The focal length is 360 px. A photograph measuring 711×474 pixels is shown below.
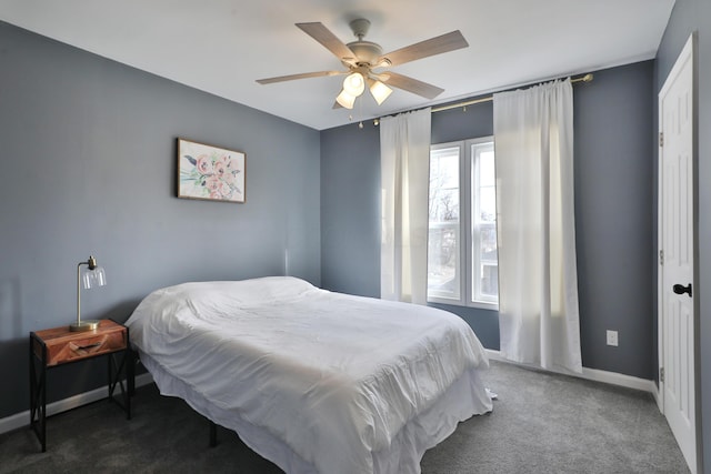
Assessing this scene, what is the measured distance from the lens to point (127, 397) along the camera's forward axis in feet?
7.91

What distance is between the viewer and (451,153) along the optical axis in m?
3.72

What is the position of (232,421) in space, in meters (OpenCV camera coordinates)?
(-0.65, 0.98, 1.92)

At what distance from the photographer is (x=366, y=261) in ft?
14.1

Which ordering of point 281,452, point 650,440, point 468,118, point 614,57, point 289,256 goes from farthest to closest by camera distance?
point 289,256 → point 468,118 → point 614,57 → point 650,440 → point 281,452

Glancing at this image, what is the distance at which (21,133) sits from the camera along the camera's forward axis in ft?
7.71

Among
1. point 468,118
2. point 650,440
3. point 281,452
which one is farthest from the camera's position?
point 468,118

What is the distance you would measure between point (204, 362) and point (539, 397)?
2.39 meters

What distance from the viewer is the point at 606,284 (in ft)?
9.62

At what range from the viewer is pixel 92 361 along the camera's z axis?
107 inches

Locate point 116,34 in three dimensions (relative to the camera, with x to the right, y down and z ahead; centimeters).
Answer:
(-159, -134, 240)

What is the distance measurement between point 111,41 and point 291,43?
1236 millimetres

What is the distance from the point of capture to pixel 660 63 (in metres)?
2.52

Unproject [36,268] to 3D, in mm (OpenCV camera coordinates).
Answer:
(-2144, 209, 2420)

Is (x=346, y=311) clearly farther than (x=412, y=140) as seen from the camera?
No

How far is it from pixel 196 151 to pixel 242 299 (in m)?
1.43

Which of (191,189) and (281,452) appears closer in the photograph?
(281,452)

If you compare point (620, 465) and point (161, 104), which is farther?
point (161, 104)

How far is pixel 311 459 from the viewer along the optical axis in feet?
4.82

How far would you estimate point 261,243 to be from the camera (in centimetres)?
391

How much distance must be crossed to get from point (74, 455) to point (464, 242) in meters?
3.32

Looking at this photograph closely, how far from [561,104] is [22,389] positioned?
14.7ft

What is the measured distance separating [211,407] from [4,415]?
1.44 meters
